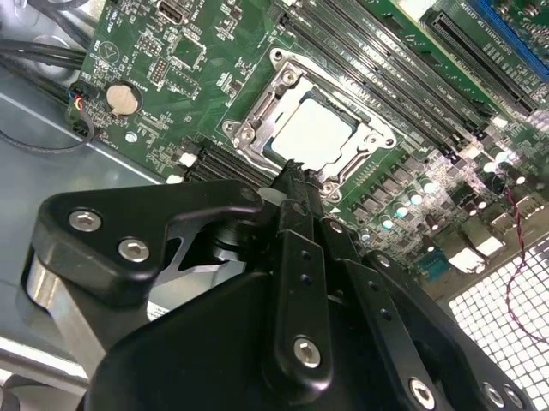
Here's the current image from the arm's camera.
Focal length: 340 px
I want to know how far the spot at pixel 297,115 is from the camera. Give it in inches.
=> 8.5 in, roughly.
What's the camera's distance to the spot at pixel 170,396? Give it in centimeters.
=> The camera is 5.2 cm from the spot at pixel 170,396.
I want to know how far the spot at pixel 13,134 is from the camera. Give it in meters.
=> That's 0.201 m.
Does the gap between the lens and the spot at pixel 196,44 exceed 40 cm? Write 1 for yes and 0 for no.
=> 0
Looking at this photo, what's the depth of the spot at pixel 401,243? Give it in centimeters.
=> The camera is 27.9 cm from the spot at pixel 401,243.
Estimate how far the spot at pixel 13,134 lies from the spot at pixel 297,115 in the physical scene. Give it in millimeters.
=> Roughly 172 mm.
